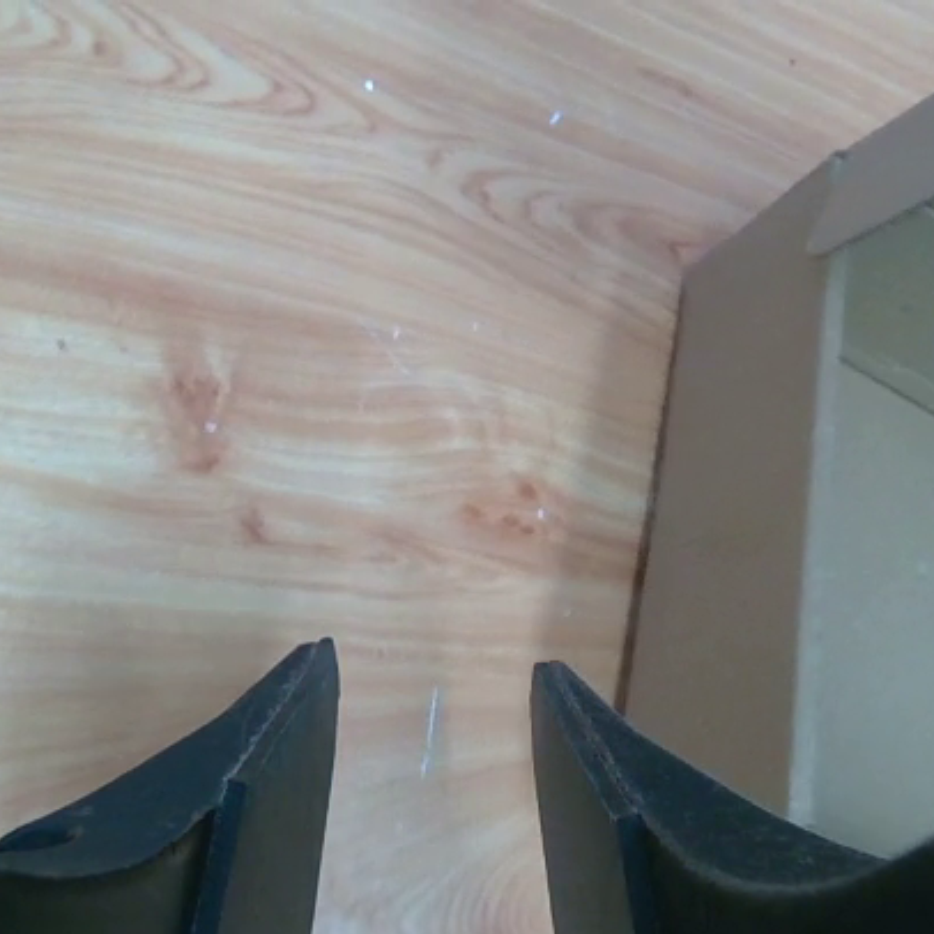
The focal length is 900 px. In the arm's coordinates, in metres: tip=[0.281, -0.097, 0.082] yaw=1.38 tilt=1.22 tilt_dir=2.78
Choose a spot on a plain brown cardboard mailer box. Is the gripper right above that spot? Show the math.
Plain brown cardboard mailer box: at (893, 619)
Going straight down, the gripper lands at: (309, 721)
Gap right in the image ≈ 0.192 m
Gap up in the image ≈ 0.045 m
Image right, in the arm's axes = (cos(yaw), sin(yaw)) = (cos(1.38), sin(1.38)) = (0.190, 0.982)
Image up, in the arm's axes = (-sin(yaw), cos(yaw)) = (-0.982, 0.190)
Move = gap right · image right + gap up · image up = 0.192 · (0.190, 0.982) + 0.045 · (-0.982, 0.190) = (-0.008, 0.197) m
Target = tip + move = (0.281, -0.097) + (-0.008, 0.197) = (0.273, 0.100) m
Length of the move = √((-0.008)² + 0.197²) = 0.197 m
Lined up (within 0.02 m)? 0.197 ≥ 0.02, so no
